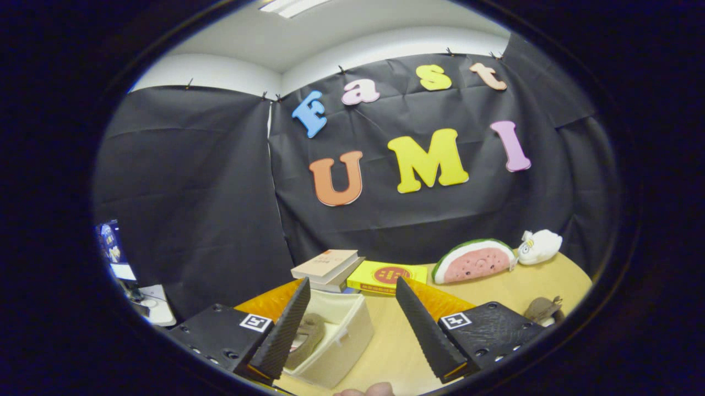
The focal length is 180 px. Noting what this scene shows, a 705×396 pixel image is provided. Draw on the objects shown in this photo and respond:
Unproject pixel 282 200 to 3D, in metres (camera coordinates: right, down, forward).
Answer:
(-0.497, 0.001, 1.107)

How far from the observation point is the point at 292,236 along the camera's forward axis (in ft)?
3.670

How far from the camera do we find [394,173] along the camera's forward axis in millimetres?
881

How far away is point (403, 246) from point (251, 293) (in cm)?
97.9

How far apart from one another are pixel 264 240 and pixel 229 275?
14.55 inches

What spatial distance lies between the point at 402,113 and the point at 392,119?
7.1cm

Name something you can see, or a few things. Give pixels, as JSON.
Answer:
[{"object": "table", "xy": [496, 291]}, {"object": "open storage box", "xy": [344, 335]}, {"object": "ceiling light panel", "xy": [289, 6]}, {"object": "monitor", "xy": [113, 250]}]

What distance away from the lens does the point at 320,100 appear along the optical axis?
3.348ft

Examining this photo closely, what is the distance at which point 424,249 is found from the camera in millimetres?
818

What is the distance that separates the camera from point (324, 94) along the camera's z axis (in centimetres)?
101.0

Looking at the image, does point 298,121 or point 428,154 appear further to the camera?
point 298,121

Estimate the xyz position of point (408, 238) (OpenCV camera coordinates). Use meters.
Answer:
(0.257, 0.223, 0.849)

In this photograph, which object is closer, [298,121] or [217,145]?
[217,145]

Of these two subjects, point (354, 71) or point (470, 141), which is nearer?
point (470, 141)

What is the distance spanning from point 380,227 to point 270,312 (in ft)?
2.780

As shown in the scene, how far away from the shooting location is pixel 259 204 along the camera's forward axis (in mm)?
1012

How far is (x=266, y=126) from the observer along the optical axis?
1.104m

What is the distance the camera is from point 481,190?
2.343 ft
